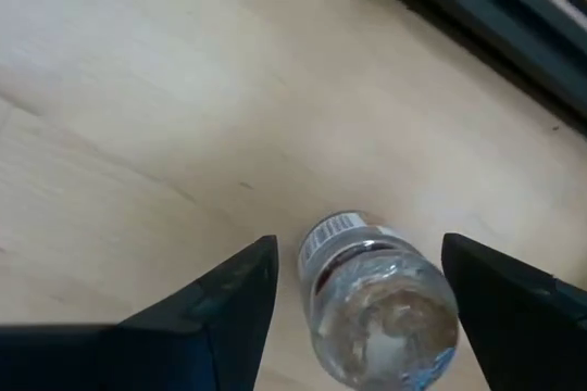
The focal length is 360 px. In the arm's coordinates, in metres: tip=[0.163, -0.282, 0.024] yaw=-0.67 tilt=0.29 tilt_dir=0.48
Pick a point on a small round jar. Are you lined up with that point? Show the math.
Small round jar: pixel (378, 310)
Spot straight below the gripper: (357, 255)
Error right in the image ≈ -0.001 m
Error up in the image ≈ -0.006 m
Image right, in the arm's axes = (cos(yaw), sin(yaw)) = (cos(-0.67), sin(-0.67)) = (0.784, -0.621)
Image up, in the arm's axes = (-sin(yaw), cos(yaw)) = (0.621, 0.784)
Move = error right × image right + error up × image up = -0.001 × (0.784, -0.621) + (-0.006) × (0.621, 0.784) = (-0.005, -0.004) m
Goal = tip + move = (0.163, -0.282) + (-0.005, -0.004) = (0.158, -0.286) m
Length of the move = √((-0.005)² + (-0.004)²) = 0.006 m
Lined up (within 0.02 m)? 0.006 < 0.02, so yes
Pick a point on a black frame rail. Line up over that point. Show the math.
Black frame rail: pixel (585, 75)
Spot straight below the gripper: (357, 255)
Error right in the image ≈ 0.088 m
Error up in the image ≈ 0.061 m
Image right, in the arm's axes = (cos(yaw), sin(yaw)) = (cos(-0.67), sin(-0.67)) = (0.784, -0.621)
Image up, in the arm's axes = (-sin(yaw), cos(yaw)) = (0.621, 0.784)
Move = error right × image right + error up × image up = 0.088 × (0.784, -0.621) + 0.061 × (0.621, 0.784) = (0.107, -0.007) m
Goal = tip + move = (0.163, -0.282) + (0.107, -0.007) = (0.270, -0.289) m
Length of the move = √(0.107² + (-0.007)²) = 0.107 m
Lined up already (within 0.02 m)? 0.107 ≥ 0.02, so no
